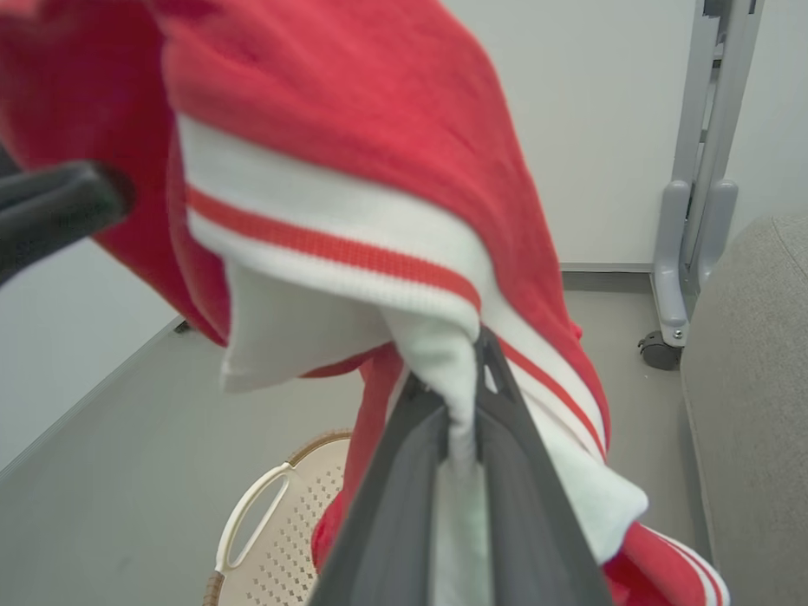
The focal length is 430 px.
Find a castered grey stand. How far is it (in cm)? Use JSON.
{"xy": [698, 196], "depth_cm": 67.3}
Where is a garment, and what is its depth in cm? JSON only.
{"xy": [296, 118], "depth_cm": 6.3}
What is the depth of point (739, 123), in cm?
60.0
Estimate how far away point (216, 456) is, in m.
0.681
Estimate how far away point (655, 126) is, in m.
0.635
